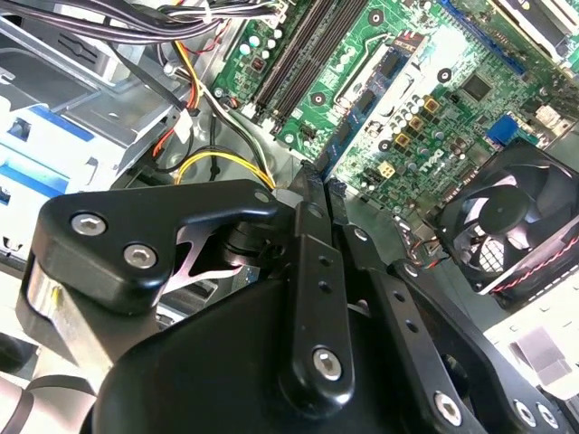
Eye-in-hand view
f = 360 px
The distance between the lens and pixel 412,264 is 0.124 m.
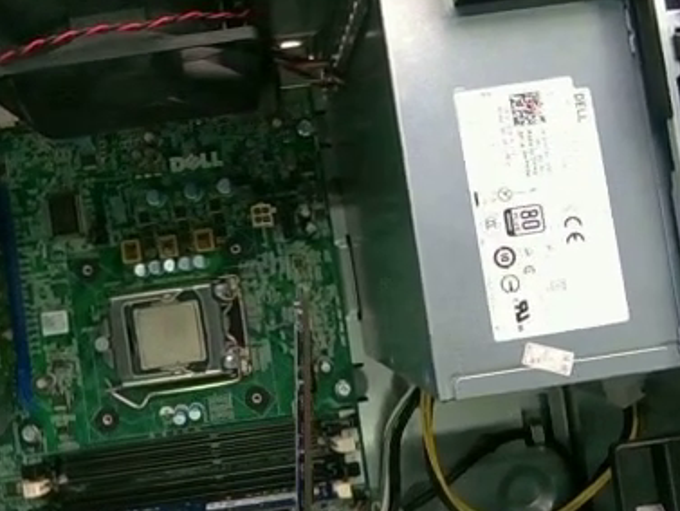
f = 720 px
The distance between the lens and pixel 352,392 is 0.359 m.
